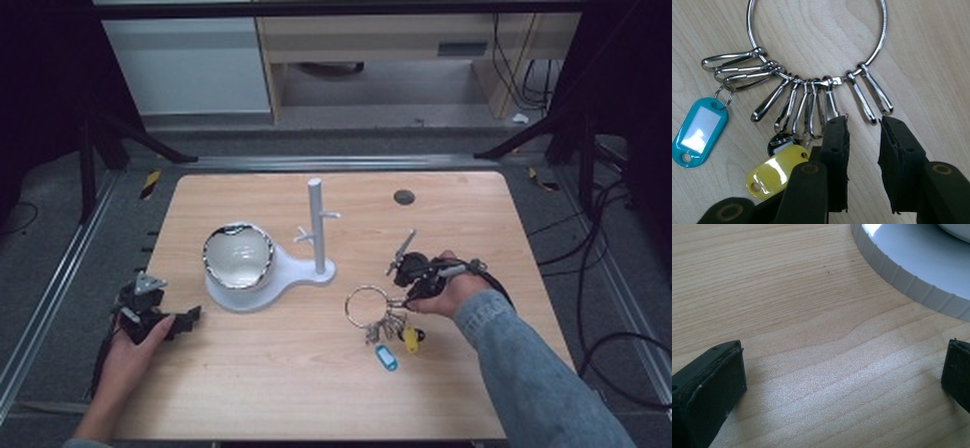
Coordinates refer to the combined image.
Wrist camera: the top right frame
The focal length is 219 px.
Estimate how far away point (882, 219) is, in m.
0.153
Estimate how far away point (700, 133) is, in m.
0.134
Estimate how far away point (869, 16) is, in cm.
14.3
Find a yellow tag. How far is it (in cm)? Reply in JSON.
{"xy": [775, 171], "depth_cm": 13.7}
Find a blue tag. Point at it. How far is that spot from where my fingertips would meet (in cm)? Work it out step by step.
Where the fingertips would meet: pixel (862, 133), depth ≈ 11.2 cm
Blue tag: pixel (700, 132), depth ≈ 13.4 cm
Ahead = object depth − fingertip depth = 13.4 − 11.2 = 2.2 cm
Right of the fingertips ≈ -9.8 cm
Down from the fingertips ≈ 0.1 cm
Distance = √(ahead² + right² + down²) = √(2.2² + (-9.8)² + 0.1²) = 10.0 cm
